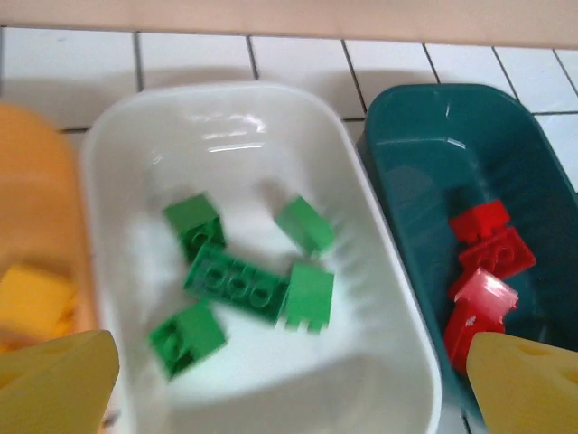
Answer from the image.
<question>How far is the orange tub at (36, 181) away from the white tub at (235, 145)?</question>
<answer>0.137 metres</answer>
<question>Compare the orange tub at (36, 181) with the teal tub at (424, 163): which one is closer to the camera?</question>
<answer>the orange tub</answer>
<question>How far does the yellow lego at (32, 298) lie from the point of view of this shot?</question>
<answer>0.202 metres</answer>
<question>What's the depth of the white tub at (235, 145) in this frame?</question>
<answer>0.279 metres</answer>
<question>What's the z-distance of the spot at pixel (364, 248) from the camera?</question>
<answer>0.238 metres</answer>
